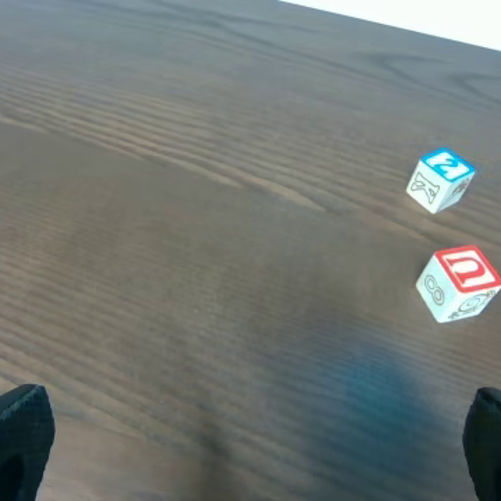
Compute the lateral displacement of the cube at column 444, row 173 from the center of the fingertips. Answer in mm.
Just about 129 millimetres to the right.
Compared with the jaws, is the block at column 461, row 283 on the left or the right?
That's right.
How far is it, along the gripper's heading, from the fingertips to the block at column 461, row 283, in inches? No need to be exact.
6 inches or so.
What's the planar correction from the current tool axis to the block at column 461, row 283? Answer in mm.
Shift 113 millimetres to the right and 51 millimetres down.
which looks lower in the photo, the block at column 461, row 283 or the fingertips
The fingertips are lower in the photo.
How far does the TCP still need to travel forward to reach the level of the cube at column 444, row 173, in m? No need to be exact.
Approx. 0.23 metres.
